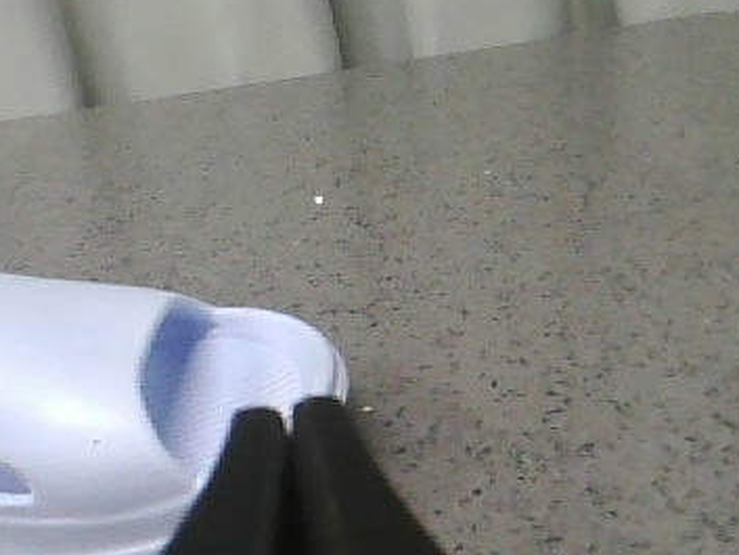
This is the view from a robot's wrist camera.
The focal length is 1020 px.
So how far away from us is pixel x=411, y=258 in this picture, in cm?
37.9
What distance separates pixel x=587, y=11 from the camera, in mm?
631
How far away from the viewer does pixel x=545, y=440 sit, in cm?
27.3
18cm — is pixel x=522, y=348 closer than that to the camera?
No.
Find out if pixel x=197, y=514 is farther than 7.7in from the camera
No.
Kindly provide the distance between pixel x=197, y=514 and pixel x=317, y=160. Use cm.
40.5
